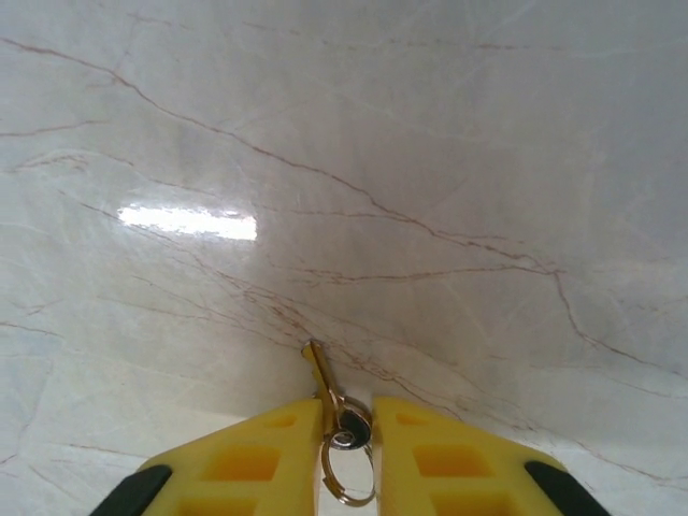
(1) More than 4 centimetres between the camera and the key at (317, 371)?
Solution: yes
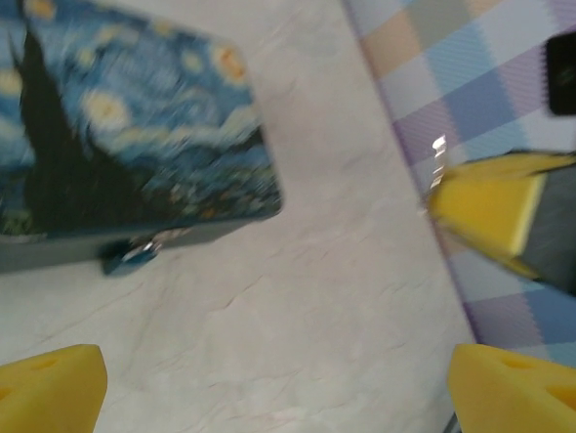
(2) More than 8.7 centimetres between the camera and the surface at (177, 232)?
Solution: yes
